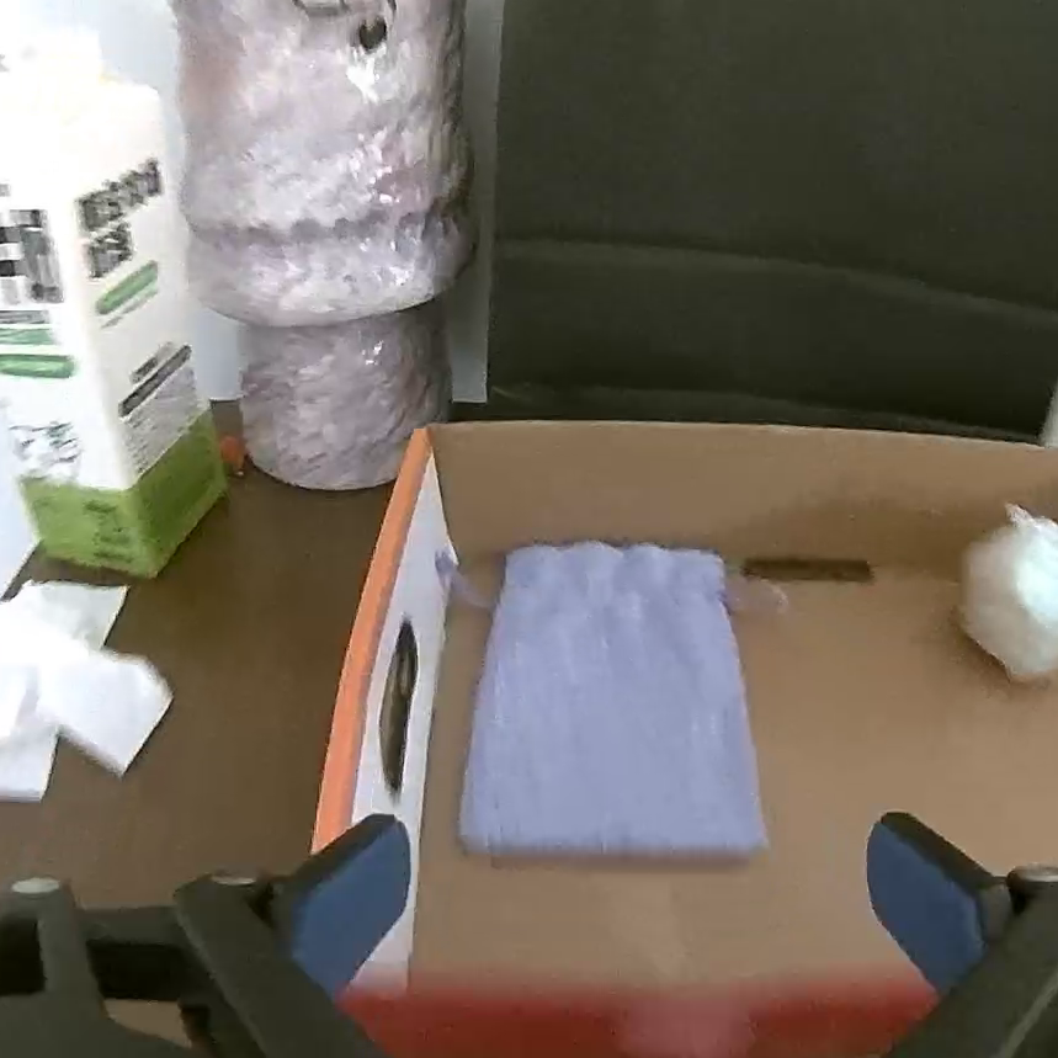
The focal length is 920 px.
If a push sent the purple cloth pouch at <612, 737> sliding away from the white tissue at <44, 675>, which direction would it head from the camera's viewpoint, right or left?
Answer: right
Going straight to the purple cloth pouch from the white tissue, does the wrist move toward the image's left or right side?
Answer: right
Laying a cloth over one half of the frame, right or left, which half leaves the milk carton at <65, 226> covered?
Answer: left
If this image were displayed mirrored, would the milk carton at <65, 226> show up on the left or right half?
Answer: right
